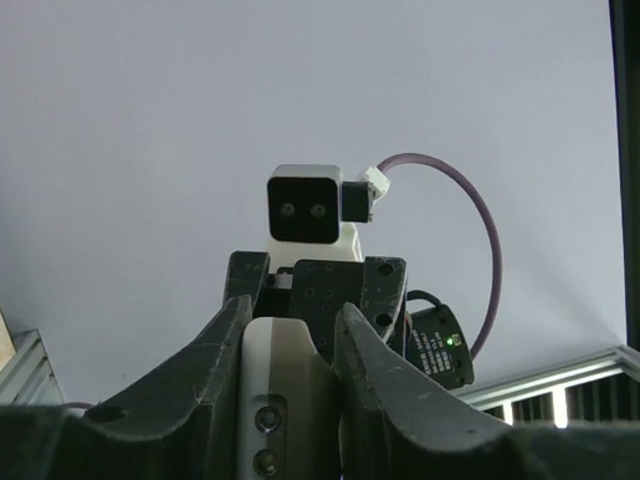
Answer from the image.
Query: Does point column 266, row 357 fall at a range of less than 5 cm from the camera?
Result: No
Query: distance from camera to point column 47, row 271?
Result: 75.0 cm
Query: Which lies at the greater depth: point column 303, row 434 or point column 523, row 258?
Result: Point column 523, row 258
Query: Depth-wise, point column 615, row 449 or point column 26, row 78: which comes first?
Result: Point column 615, row 449
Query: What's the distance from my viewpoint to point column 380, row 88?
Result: 77.0 cm
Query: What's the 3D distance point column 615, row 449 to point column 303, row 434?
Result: 7.7 cm
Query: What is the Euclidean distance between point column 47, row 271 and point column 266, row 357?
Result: 74.9 cm
